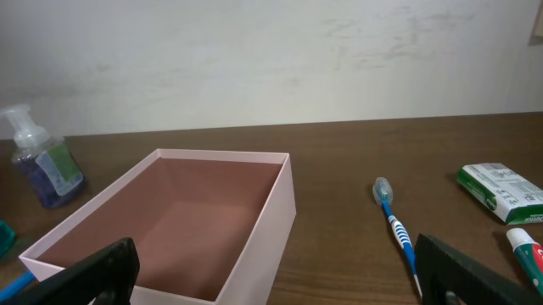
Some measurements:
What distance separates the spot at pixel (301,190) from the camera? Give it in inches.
About 16.2 in.

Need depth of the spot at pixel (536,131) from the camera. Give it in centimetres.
About 46.7 cm.

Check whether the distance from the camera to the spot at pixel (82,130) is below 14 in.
No.

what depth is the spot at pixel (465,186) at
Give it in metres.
About 0.357 m.

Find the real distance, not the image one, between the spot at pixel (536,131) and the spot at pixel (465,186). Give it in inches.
About 9.6 in.

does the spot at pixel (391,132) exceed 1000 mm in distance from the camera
No.

